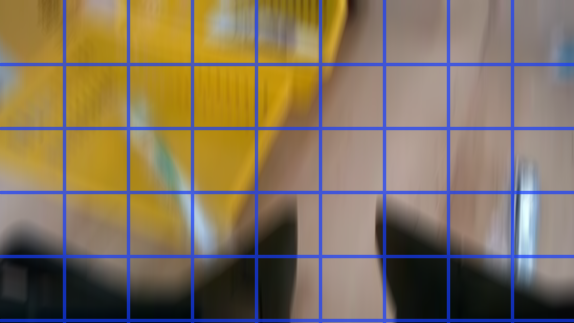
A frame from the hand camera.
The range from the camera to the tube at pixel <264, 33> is 11.2 inches.
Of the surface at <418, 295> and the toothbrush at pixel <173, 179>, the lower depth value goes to the surface at <418, 295>.
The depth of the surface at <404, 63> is 11.8 inches.
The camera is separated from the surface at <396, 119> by 10.7 inches.
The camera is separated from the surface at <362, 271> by 8.4 inches.
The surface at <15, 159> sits 8.3 inches from the camera.
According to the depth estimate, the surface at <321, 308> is 8.0 inches from the camera.
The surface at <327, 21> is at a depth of 12.1 inches.
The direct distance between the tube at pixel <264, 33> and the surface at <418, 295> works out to 10.1 inches.
